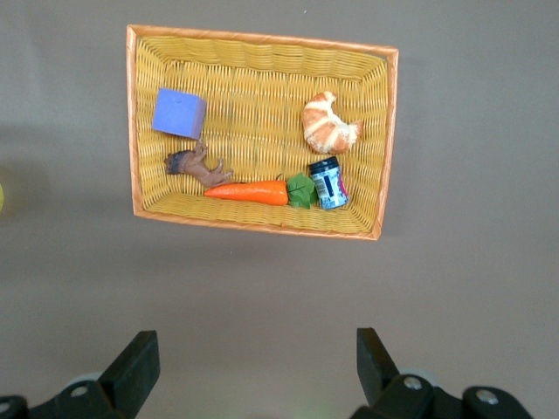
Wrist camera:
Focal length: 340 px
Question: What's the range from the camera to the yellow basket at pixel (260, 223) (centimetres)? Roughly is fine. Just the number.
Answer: 54

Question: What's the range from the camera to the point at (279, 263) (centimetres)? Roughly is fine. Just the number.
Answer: 61

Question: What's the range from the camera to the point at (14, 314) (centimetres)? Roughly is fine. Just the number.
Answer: 64

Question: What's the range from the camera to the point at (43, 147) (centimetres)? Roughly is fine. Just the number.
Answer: 58

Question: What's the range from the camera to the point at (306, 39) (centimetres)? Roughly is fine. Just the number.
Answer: 48

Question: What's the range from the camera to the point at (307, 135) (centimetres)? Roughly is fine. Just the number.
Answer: 53

